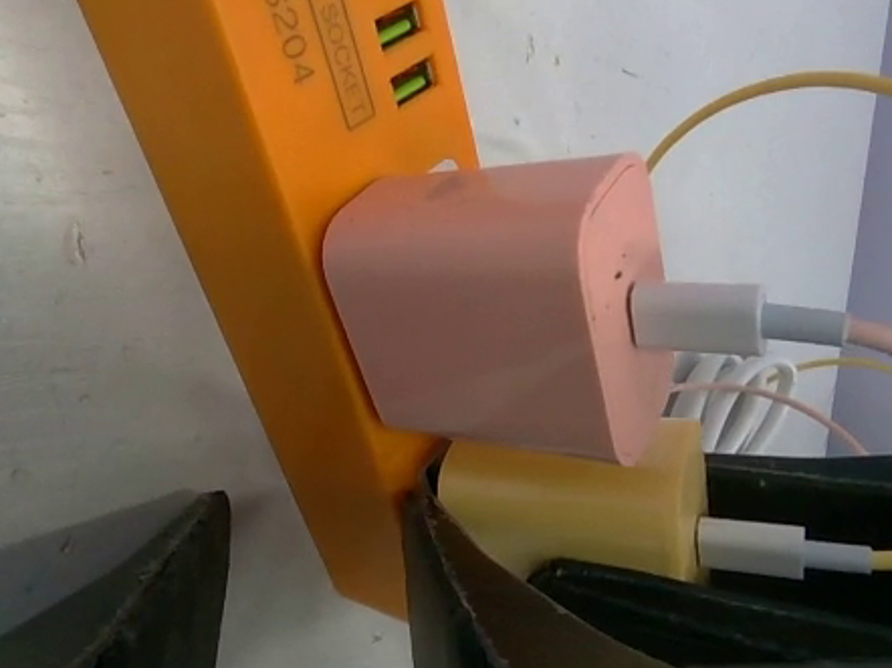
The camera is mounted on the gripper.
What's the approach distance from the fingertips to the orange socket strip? Looks like 2.9 centimeters.
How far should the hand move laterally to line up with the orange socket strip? For the orange socket strip: 0.4 centimeters left.
